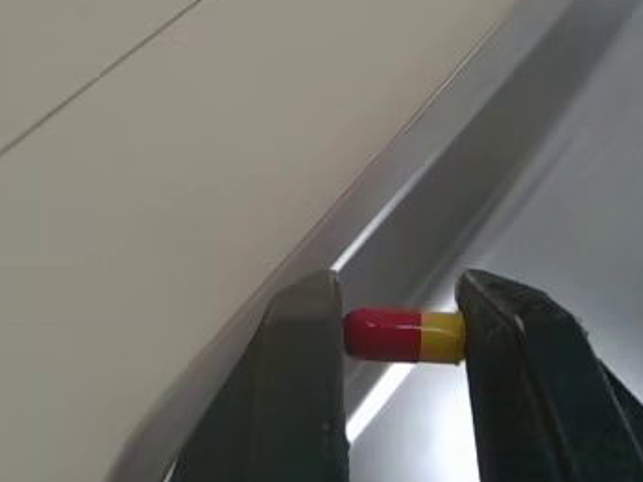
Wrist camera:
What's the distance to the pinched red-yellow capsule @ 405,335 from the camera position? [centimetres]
9.6 centimetres

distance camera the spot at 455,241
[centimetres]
17.9 centimetres

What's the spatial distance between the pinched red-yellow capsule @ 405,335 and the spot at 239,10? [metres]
0.180 metres

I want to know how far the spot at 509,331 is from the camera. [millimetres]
77 millimetres

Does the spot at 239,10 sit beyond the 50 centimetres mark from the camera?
no

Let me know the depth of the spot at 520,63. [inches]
6.9 inches

